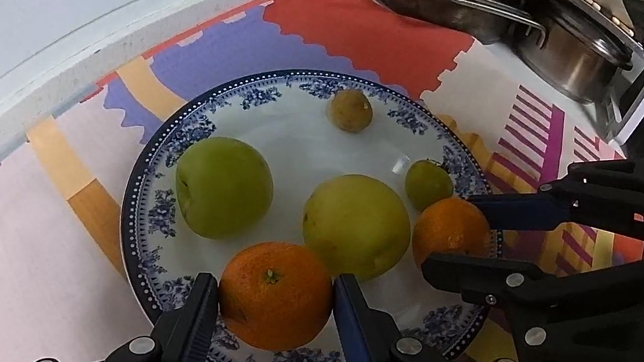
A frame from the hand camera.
Q: Cropping steadily from the left border, which object starts losing pixels first: the green fruit near (222, 178) or the small brown fruit near (348, 108)?
A) the small brown fruit
B) the green fruit
A: B) the green fruit
Q: Ranking the objects by how close they appear to the image's bottom edge, closest first, does the green fruit near (222, 178) rank above the small brown fruit near (348, 108)?
A) no
B) yes
A: B) yes
Q: If a spotlight crossed the photo starting at the left edge, would it light the green fruit near (222, 178) after or before lighting the centre?
A) after
B) before
A: B) before
